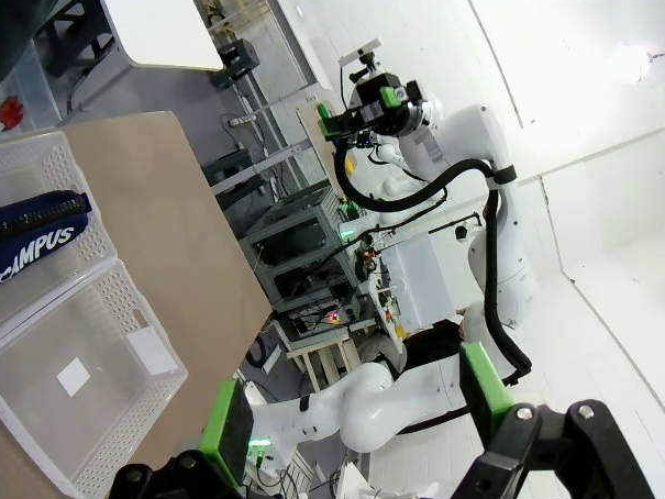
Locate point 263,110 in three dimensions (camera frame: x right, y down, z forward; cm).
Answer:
(-63.1, -126.1, 344.3)

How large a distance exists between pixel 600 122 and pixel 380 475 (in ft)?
13.728

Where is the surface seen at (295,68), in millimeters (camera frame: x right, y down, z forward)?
(-383, -1819, 3732)

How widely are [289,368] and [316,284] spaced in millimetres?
681

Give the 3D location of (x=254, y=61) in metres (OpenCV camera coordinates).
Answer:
(-0.644, -1.543, 2.984)

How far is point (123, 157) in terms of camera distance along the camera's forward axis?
70.4 centimetres

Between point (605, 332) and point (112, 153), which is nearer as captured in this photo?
point (112, 153)

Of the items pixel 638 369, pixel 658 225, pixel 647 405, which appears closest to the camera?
pixel 647 405

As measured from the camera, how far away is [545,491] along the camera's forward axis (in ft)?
5.677

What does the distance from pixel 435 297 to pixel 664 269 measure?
9.761ft

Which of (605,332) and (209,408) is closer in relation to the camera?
(209,408)

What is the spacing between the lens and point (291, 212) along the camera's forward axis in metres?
2.614

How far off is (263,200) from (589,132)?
138.49 inches

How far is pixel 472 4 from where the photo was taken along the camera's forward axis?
3365 mm

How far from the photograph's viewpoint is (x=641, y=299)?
9.926ft

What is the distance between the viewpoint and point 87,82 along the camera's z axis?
5.500 ft

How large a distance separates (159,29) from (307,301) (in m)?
2.001

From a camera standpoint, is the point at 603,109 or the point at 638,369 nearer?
the point at 638,369

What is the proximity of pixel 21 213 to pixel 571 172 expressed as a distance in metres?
4.644

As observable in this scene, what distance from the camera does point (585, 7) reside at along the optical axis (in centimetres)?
308.2

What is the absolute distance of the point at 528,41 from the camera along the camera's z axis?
11.136 feet

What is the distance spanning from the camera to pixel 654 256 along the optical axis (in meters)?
3.439

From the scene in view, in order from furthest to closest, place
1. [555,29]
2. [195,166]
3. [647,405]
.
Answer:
1. [555,29]
2. [647,405]
3. [195,166]
